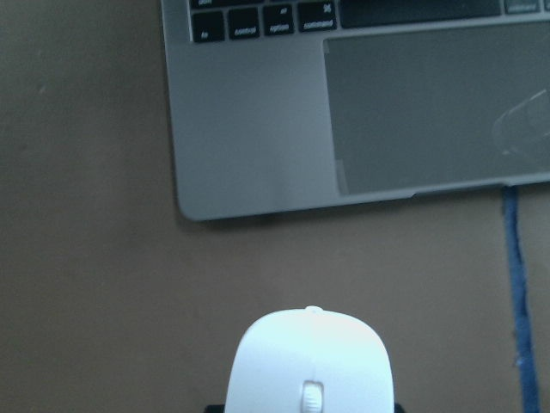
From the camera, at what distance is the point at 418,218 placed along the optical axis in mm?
226

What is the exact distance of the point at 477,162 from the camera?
0.740 ft

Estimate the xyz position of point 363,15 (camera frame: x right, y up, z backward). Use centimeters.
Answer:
(4.9, 10.9, -22.6)

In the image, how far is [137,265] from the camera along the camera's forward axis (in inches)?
8.53

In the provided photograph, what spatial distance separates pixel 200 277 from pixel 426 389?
13.9 centimetres

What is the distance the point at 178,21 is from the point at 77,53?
5.9 centimetres

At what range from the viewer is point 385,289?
0.730ft

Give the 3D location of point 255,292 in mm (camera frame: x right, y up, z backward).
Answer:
(-11, -46, -219)

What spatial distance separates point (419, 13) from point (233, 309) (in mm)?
197

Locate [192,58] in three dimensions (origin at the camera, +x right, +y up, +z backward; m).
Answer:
(-0.045, 0.083, -0.220)

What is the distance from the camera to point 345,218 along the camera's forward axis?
0.734ft

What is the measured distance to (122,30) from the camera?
0.224m

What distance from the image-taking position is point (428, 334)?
0.222m

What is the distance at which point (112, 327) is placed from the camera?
0.703 ft

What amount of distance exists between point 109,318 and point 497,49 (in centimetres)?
26.4

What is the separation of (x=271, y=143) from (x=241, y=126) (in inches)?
0.74

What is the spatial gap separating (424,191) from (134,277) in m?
0.166

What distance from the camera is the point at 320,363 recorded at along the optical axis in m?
0.122
